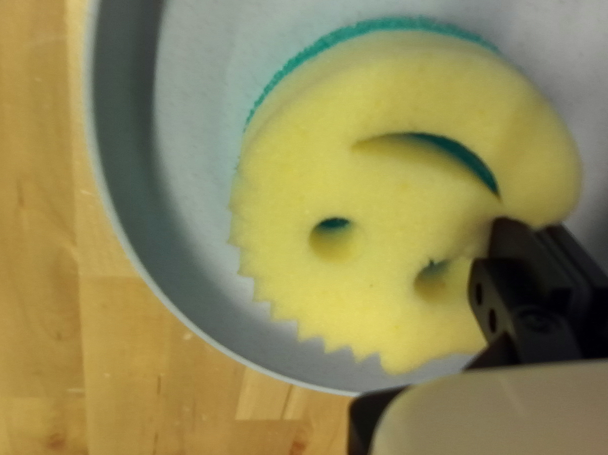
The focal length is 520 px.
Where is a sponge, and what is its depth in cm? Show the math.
Location: (396, 198)
Opposite edges: (259, 106), (484, 252)
Apparent span = √((484 − 259)² + (252 − 106)²) = 268 px
Real span ≈ 7.6 cm
Depth = focal length × real span ÷ apparent span = 520 × 7.6 ÷ 268 = 14.7 cm
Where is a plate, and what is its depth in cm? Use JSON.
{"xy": [187, 148], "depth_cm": 16.7}
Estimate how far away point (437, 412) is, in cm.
7.3
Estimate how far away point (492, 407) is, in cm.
7.2
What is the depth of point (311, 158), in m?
0.137
